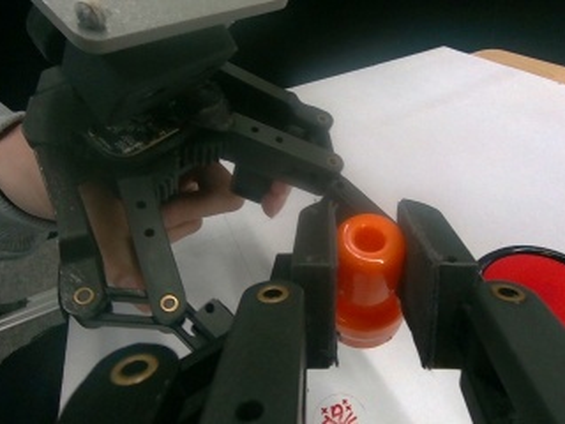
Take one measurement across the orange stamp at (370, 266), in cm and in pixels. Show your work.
Actual size ≈ 3.7 cm
Opposite edges: (369, 347), (372, 213)
Size in pixels = sqrt((372 - 369)^2 + (347 - 213)^2) = 134 px
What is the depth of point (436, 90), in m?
0.439
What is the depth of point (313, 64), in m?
0.540
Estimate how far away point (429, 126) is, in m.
0.376
